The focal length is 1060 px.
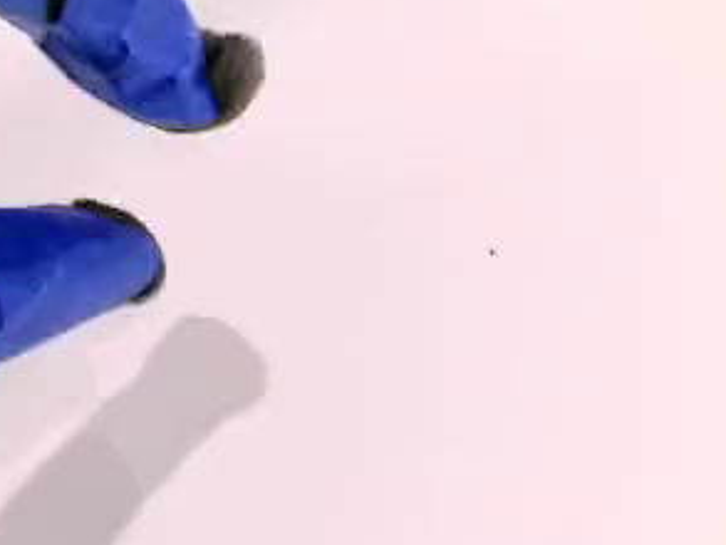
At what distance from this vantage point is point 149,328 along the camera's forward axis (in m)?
0.16

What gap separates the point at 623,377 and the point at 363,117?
0.07 metres

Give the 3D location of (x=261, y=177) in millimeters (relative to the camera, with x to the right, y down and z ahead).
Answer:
(-17, -18, 176)

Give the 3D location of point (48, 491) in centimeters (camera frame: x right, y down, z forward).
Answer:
(-4.3, 3.3, 14.2)

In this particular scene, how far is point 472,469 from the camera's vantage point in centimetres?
12.8

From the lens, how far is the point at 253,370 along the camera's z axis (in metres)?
0.15

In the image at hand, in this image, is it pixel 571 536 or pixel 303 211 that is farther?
pixel 303 211

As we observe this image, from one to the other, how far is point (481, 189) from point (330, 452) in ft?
0.17

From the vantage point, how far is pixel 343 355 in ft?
0.48

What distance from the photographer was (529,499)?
0.12 metres

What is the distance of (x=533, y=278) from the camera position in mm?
147

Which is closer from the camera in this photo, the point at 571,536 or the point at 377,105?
the point at 571,536

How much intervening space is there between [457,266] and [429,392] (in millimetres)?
23

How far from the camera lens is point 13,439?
0.492ft

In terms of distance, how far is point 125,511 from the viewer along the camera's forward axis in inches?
5.37

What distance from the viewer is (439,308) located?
0.15 meters

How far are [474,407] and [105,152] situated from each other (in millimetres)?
95

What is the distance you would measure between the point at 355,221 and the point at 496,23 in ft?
0.17

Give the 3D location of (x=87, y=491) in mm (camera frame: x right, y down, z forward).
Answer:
(-37, 33, 140)
